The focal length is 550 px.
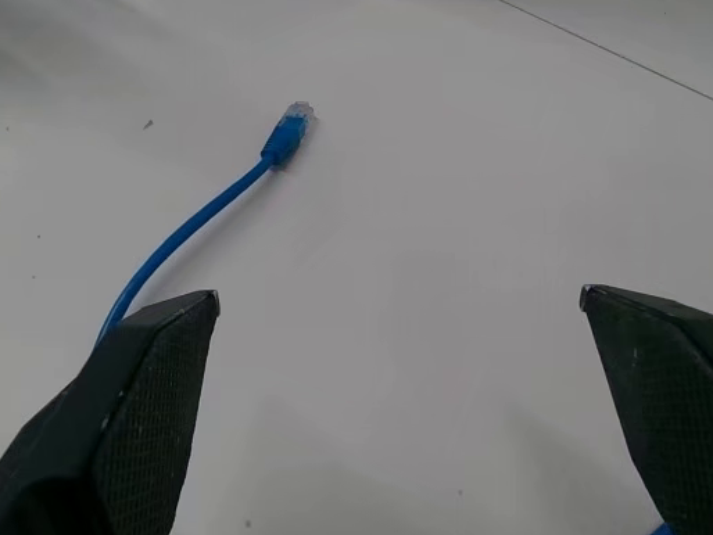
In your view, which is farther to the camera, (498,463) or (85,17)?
(85,17)

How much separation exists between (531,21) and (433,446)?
10.17 inches

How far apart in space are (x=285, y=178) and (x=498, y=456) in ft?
0.453

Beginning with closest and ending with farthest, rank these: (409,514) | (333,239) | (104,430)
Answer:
(104,430) < (409,514) < (333,239)

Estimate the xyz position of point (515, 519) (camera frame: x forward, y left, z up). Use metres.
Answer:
(0.143, -0.041, -0.065)

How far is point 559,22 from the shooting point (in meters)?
0.308

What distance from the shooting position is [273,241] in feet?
0.690

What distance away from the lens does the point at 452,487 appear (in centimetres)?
14.8

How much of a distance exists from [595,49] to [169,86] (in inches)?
8.91

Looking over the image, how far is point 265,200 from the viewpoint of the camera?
0.731ft

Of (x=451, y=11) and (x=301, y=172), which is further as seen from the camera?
(x=451, y=11)

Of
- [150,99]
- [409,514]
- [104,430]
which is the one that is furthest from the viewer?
[150,99]

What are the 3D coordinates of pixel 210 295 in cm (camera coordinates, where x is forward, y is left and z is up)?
(9.9, 2.7, -0.5)

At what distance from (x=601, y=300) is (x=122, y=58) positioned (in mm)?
270

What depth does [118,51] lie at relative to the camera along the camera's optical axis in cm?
28.1

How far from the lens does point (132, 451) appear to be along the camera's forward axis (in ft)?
0.211

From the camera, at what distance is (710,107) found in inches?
10.63

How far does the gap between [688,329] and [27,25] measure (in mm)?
344

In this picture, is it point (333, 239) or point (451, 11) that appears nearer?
point (333, 239)

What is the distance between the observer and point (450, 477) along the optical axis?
0.150 metres

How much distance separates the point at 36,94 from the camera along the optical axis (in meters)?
0.260

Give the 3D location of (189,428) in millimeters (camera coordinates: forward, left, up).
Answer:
(85, 26, -25)
